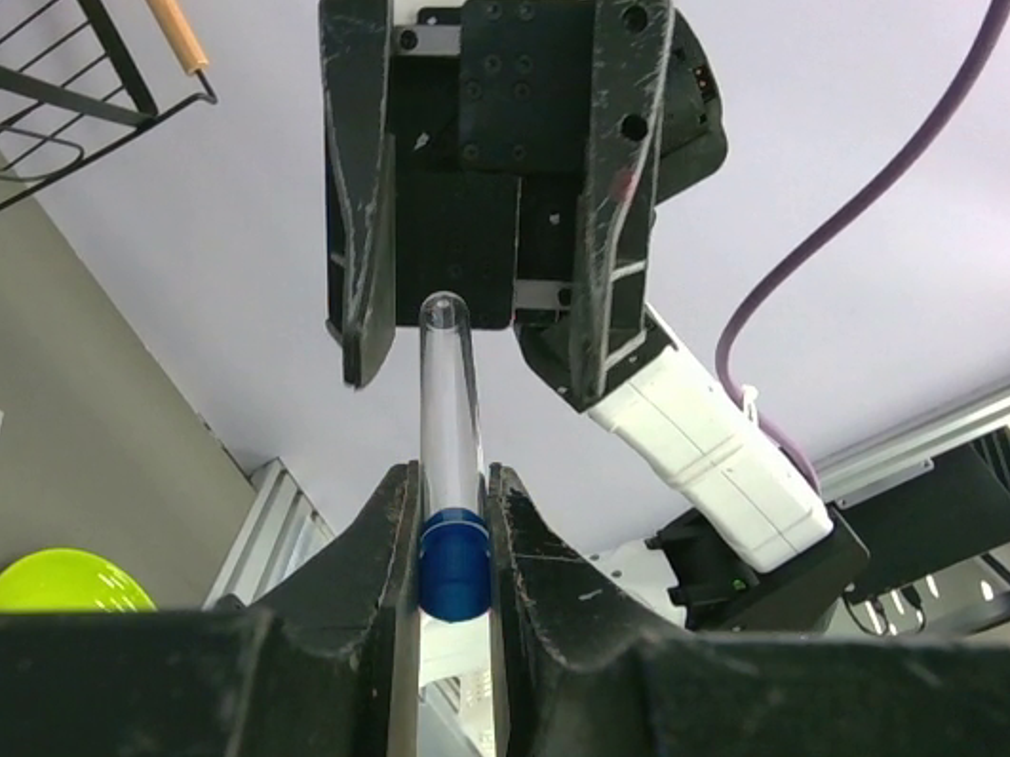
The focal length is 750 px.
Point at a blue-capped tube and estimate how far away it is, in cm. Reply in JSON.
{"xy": [455, 550], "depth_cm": 12.3}
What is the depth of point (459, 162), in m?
0.230
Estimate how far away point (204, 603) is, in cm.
57.6
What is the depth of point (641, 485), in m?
0.804
